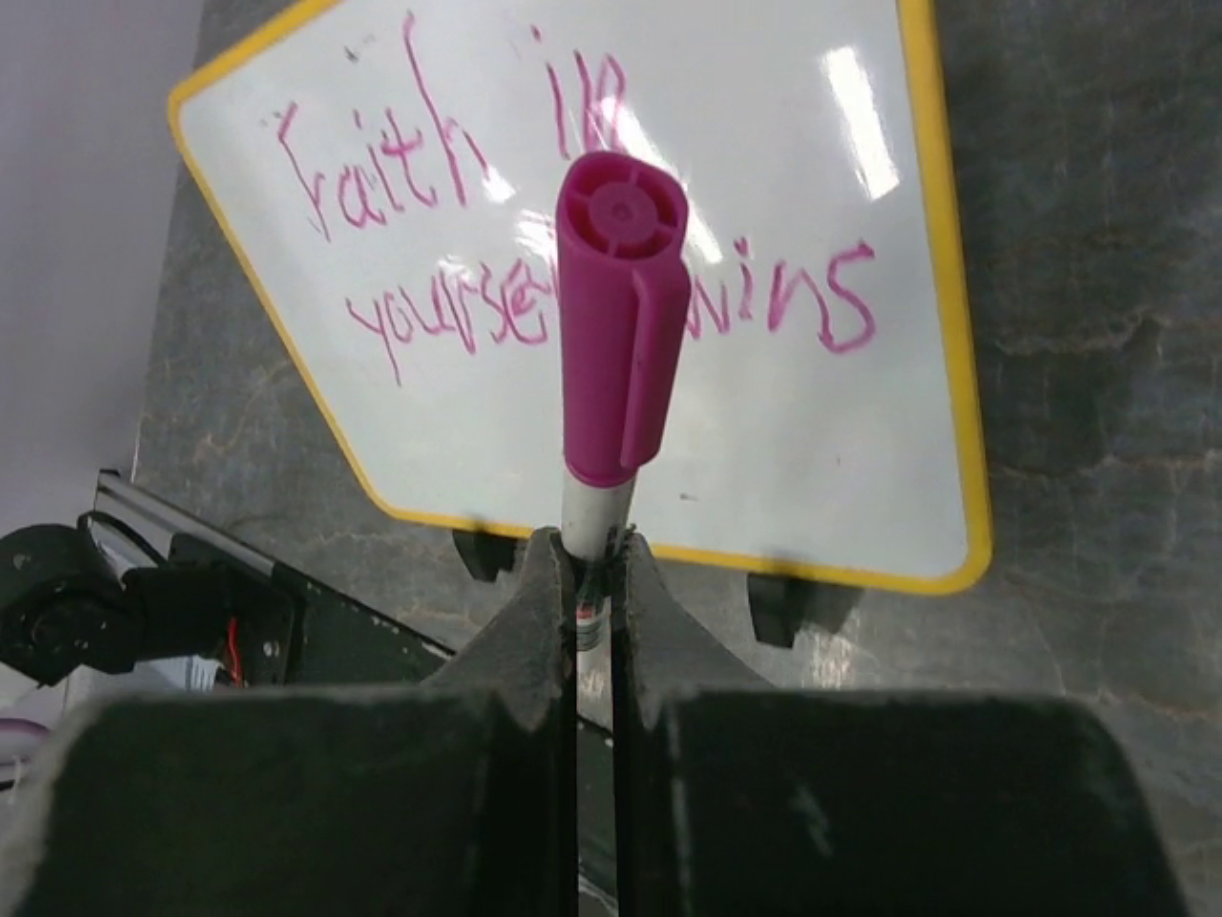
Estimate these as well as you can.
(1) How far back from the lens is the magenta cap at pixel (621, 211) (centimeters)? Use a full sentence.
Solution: The estimated depth of the magenta cap at pixel (621, 211) from the camera is 6.5 cm.
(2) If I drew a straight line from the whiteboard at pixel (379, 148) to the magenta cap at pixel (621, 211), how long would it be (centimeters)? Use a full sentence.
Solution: The vector from the whiteboard at pixel (379, 148) to the magenta cap at pixel (621, 211) has a length of 21.2 cm.
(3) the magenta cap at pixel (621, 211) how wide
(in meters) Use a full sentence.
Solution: The span of the magenta cap at pixel (621, 211) from edge to edge is 0.012 m.
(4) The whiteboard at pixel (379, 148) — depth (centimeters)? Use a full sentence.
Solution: The distance from the camera to the whiteboard at pixel (379, 148) is 24.5 cm.
